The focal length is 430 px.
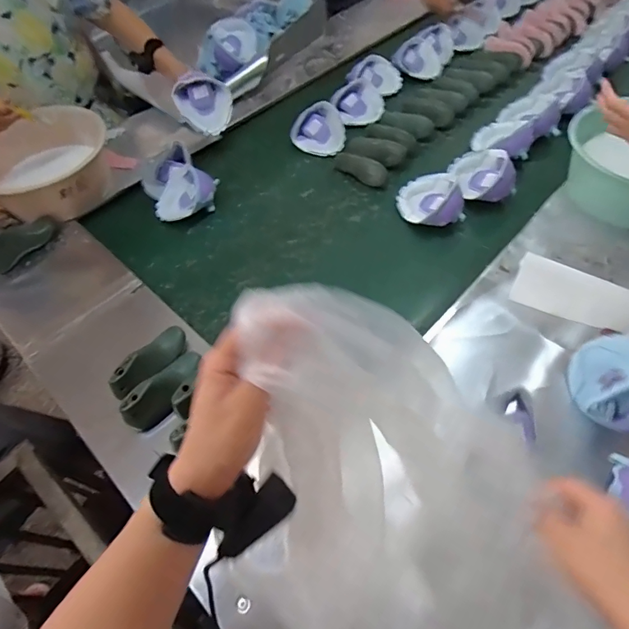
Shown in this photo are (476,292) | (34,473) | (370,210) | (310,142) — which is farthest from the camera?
(310,142)

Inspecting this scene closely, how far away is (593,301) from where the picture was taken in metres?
0.75

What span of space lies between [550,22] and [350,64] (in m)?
0.65

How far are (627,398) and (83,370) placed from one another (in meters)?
0.90

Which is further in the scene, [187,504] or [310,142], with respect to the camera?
[310,142]

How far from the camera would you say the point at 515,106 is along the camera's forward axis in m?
1.13

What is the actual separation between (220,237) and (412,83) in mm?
761

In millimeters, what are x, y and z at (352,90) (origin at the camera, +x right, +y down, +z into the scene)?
(104, -615, 1184)

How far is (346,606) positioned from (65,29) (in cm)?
126.5

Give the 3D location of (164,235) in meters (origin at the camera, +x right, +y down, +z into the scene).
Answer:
(-0.338, -0.177, 0.971)

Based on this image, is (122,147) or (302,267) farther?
(122,147)

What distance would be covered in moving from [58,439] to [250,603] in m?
0.64

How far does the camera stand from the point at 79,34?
3.472 feet

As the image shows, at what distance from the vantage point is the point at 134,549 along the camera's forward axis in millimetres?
299

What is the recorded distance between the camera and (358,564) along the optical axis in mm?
332

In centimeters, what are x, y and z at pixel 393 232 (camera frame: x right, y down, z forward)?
(17.0, -17.7, 92.9)

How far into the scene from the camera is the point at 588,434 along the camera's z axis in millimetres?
633

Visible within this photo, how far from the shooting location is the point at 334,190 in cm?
101.5

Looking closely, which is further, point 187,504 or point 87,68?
point 87,68

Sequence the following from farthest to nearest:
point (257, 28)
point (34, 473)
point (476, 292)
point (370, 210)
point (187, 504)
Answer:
point (257, 28) → point (370, 210) → point (476, 292) → point (34, 473) → point (187, 504)

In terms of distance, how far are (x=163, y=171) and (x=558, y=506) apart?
0.98m

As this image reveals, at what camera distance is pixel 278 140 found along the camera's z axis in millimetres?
1166

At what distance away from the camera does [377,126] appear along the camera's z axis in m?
1.13
